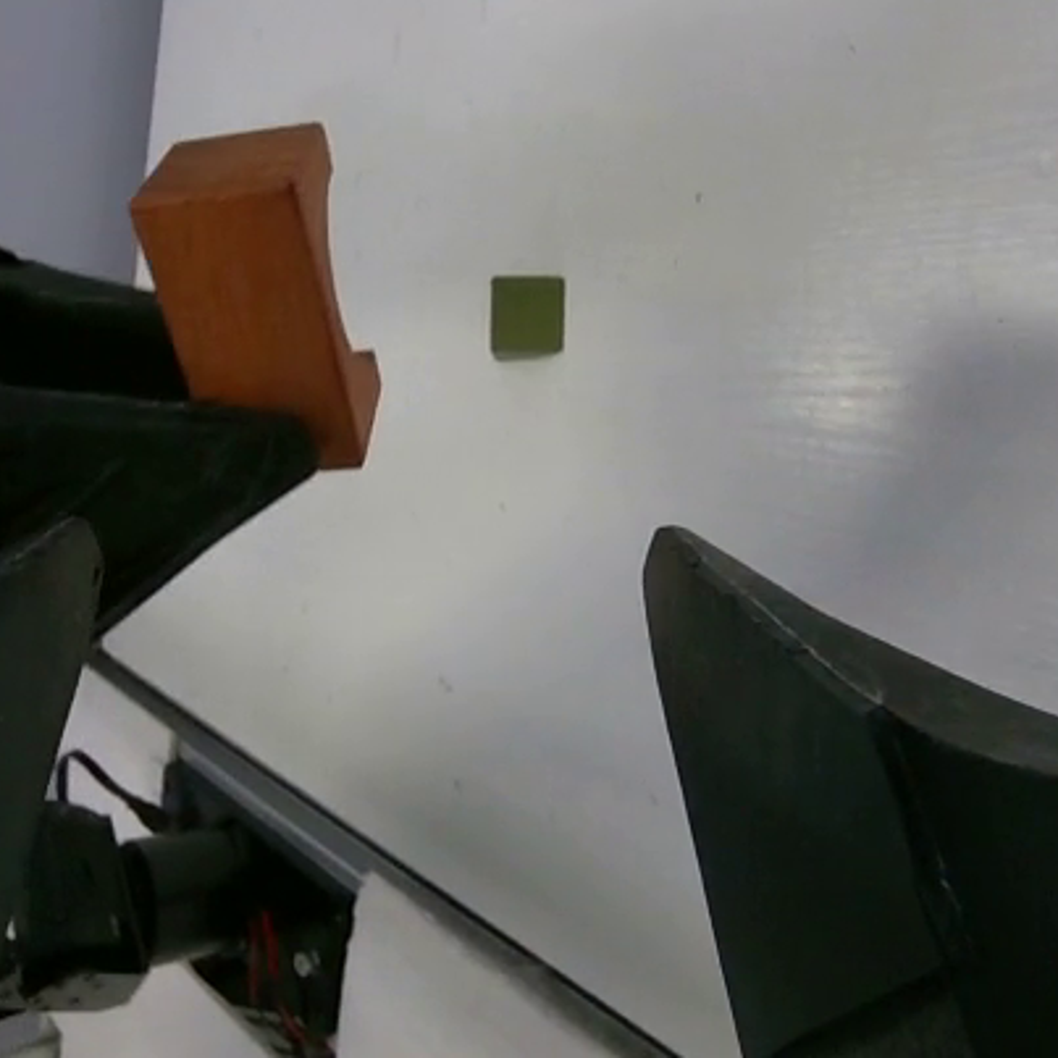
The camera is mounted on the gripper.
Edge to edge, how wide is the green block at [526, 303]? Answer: 0.027 meters
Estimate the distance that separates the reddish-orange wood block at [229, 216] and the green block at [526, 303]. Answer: 0.237 meters
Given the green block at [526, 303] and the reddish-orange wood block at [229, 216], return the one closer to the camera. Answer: the reddish-orange wood block
